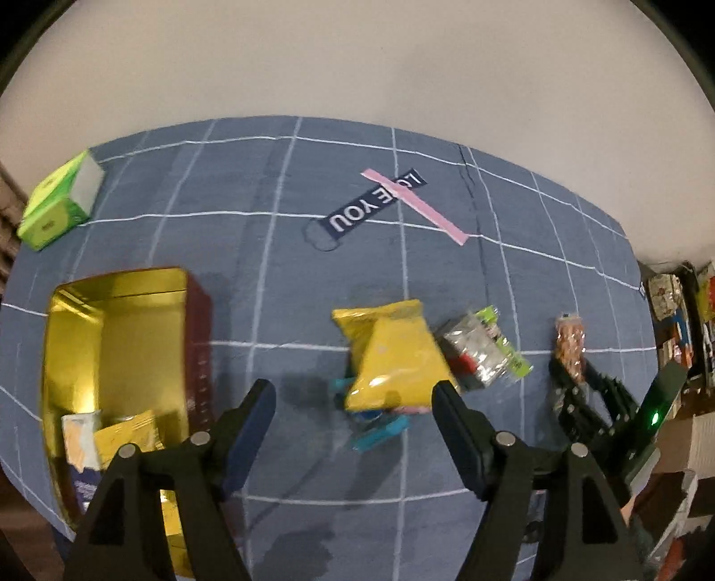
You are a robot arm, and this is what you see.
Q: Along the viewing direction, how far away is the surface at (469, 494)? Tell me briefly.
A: That's 18.7 cm.
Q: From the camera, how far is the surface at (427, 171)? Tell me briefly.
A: I'd estimate 29.7 cm.
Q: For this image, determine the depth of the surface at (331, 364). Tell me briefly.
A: 21.1 cm or so.
